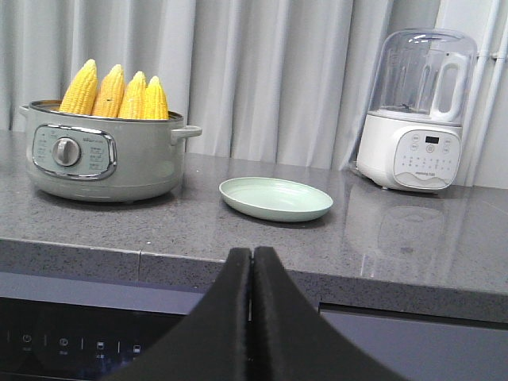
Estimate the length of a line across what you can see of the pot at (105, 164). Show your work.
True size ~ 12.1 cm
Edges: (102, 200), (111, 118)
Apparent size = sqrt((111 - 102)**2 + (200 - 118)**2) = 82 px
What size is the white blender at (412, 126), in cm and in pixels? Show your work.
True size ~ 35.3 cm
Edges: (403, 189), (428, 29)
Apparent size = sqrt((428 - 403)**2 + (189 - 29)**2) = 162 px
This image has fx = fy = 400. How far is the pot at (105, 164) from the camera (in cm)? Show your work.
Distance from the camera = focal length * true size / apparent size = 400 * 12.1 / 82 = 59.0 cm
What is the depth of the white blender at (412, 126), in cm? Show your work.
Distance from the camera = focal length * true size / apparent size = 400 * 35.3 / 162 = 87.2 cm
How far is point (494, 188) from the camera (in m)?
1.114
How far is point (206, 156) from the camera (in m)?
1.067
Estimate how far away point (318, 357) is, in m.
0.066
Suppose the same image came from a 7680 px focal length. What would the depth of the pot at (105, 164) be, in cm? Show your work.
Distance from the camera = focal length * true size / apparent size = 7680 * 12.1 / 82 = 1133.3 cm
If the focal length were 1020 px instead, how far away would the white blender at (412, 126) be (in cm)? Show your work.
Distance from the camera = focal length * true size / apparent size = 1020 * 35.3 / 162 = 222.3 cm
